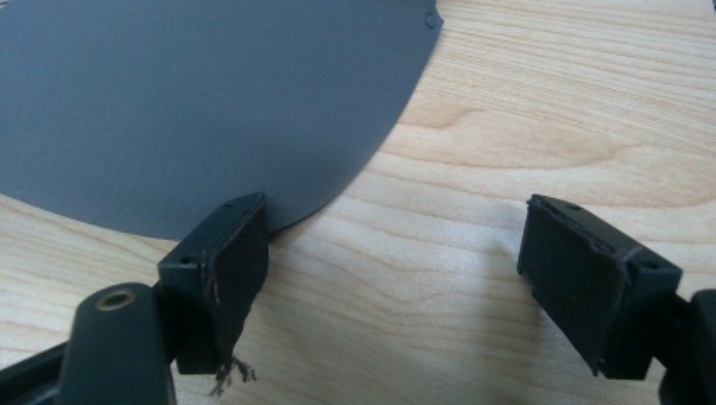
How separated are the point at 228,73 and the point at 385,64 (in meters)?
0.05

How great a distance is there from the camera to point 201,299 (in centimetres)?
6.1

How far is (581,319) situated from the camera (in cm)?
7.1

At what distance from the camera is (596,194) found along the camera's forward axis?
0.12m

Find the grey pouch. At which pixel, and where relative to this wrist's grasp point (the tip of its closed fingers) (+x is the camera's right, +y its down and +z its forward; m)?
(210, 102), offset (-0.053, -0.036, -0.003)

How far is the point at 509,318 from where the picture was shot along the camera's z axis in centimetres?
9.8

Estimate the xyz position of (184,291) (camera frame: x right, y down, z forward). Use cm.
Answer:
(-2.9, 1.5, 6.1)

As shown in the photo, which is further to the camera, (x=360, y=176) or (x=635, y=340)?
(x=360, y=176)

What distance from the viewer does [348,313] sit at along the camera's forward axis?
9.8cm

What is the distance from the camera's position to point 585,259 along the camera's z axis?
0.07 meters

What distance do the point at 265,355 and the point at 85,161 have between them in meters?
0.08

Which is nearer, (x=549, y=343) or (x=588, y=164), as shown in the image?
(x=549, y=343)

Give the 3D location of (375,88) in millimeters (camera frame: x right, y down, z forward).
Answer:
(6, -40, 129)

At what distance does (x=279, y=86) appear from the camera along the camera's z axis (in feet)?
0.38

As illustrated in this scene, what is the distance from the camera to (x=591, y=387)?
0.294 feet

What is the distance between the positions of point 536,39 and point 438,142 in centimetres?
7.1

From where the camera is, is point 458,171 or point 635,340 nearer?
point 635,340
